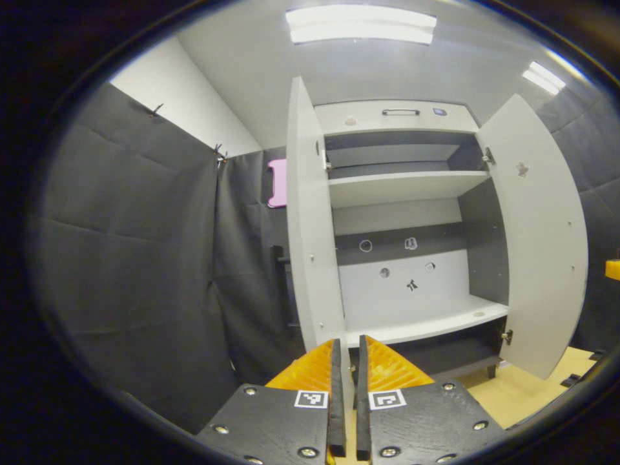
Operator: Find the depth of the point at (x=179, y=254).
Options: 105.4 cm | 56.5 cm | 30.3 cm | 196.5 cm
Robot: 105.4 cm
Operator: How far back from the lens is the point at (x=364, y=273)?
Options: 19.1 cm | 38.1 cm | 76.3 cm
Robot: 76.3 cm
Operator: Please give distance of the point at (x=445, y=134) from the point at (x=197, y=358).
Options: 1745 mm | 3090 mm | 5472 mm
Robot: 1745 mm
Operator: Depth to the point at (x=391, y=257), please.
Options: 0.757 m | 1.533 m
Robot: 0.757 m
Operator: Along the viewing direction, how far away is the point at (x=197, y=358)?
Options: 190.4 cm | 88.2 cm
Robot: 88.2 cm
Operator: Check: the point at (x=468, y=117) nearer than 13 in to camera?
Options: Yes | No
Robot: No
